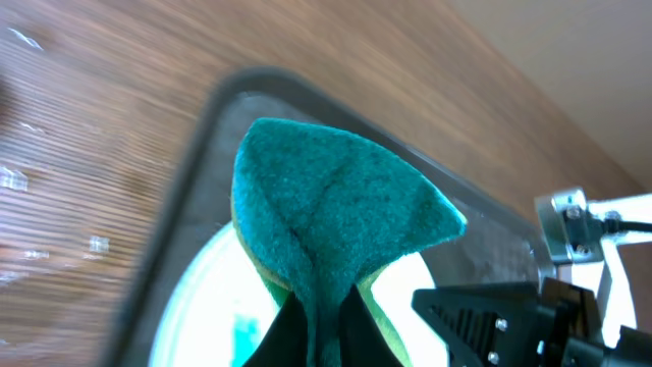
Estimate the camera's range to the surface at (x=141, y=303).
Answer: about 15.9 cm
Quick sanity check: the surface at (x=133, y=313) more than 30 cm out from the camera?
Answer: no
Depth reading at the surface at (x=41, y=329)?
Answer: about 13.8 cm
